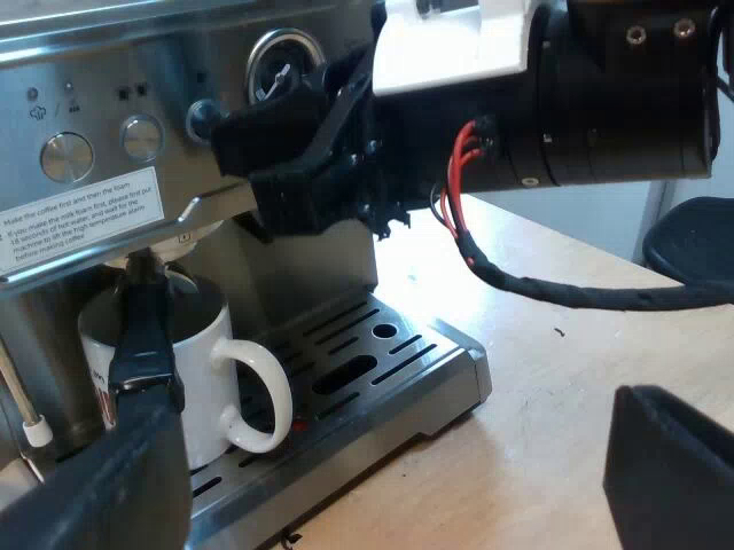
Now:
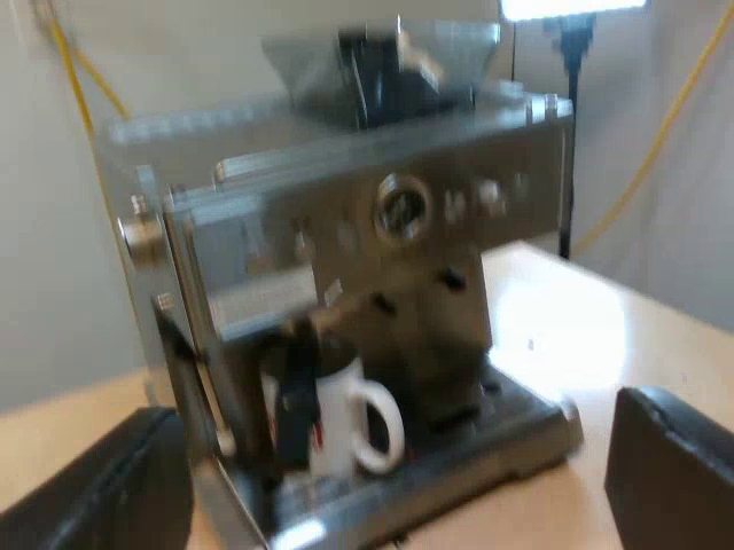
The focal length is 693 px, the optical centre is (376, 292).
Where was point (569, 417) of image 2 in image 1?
[478, 364]
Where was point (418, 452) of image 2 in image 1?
[305, 420]
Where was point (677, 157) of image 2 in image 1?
hidden
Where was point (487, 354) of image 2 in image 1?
[372, 290]
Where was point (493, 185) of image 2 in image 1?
hidden
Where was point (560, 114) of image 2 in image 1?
out of view
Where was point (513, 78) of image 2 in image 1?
out of view
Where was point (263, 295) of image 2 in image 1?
[76, 213]
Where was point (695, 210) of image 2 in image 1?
hidden
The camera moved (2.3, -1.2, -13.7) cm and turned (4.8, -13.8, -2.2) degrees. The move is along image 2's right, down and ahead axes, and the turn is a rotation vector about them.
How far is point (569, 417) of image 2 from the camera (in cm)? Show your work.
Same point in image 1: (478, 364)
Lens distortion: small
Without the rotation = (478, 364) rotated by (-4.8, 13.8, 2.2) degrees = (657, 438)
Disparity in x = 657 - 569 = 88 px
Pixels from centre = 657 - 376 = 281 px
Depth = (focal length · move right - pixels from centre · move ahead) / disparity = (693 · 2.3 - 281 · (-13.7)) / 88 = (1593.9 - (-3849.7)) / 88 = 5443.6 / 88 = 61.9 cm
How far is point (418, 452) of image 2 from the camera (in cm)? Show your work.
Same point in image 1: (305, 420)
Lens distortion: small
Without the rotation = (305, 420) rotated by (-4.8, 13.8, 2.2) degrees = (467, 482)
Disparity in x = 467 - 418 = 49 px
Pixels from centre = 467 - 376 = 91 px
Depth = (focal length · move right - pixels from centre · move ahead) / disparity = (693 · 2.3 - 91 · (-13.7)) / 49 = (1593.9 - (-1246.7)) / 49 = 2840.6 / 49 = 58.0 cm
